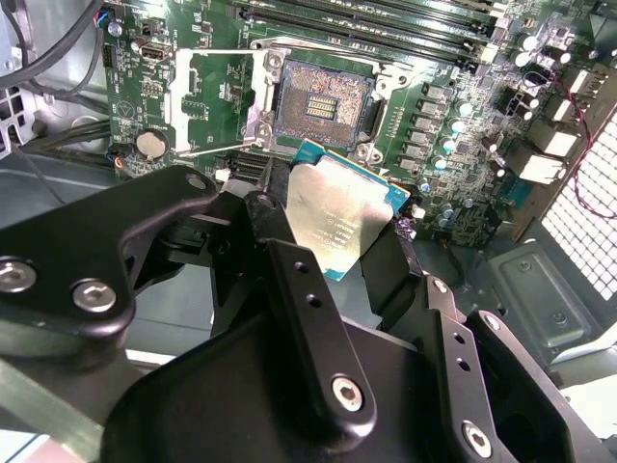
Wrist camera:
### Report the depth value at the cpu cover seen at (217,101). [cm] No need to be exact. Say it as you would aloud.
Twenty-six centimetres.

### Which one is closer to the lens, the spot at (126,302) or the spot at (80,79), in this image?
The spot at (126,302).

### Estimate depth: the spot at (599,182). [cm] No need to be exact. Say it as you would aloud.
Twenty-two centimetres.

